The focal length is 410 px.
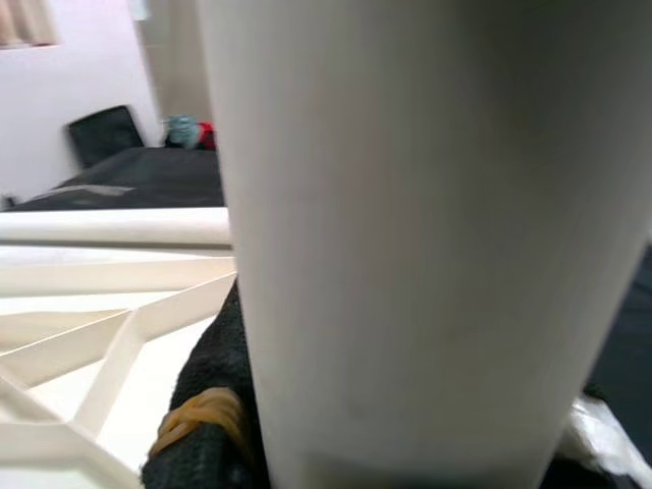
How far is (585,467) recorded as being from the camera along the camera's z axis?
68 millimetres

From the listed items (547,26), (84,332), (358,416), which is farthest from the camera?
(84,332)

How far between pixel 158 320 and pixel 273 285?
294mm

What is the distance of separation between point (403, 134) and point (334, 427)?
0.149ft

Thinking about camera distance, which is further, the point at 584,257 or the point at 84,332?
the point at 84,332

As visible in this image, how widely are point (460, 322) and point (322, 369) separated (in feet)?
0.069

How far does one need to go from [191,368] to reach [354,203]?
1.64 inches

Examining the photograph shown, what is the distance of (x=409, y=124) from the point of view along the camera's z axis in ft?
0.148

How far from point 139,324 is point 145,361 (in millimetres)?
29

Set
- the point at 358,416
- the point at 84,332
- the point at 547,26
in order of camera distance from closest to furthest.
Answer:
the point at 547,26 < the point at 358,416 < the point at 84,332

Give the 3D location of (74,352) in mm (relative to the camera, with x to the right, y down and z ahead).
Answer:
(-180, 81, 300)

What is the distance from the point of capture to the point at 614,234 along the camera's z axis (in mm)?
52

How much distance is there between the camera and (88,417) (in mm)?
253

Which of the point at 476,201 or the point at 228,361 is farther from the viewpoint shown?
the point at 228,361

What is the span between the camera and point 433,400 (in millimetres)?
60

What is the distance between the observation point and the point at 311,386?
63 mm

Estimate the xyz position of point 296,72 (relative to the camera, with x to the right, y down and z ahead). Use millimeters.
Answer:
(-3, -19, 46)

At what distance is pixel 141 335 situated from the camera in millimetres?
315

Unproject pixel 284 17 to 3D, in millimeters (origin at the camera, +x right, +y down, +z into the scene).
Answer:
(-4, -24, 44)

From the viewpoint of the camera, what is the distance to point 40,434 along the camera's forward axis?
24.2 centimetres

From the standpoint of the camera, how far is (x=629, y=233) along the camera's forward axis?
5.3 cm

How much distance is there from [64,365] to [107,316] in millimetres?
49
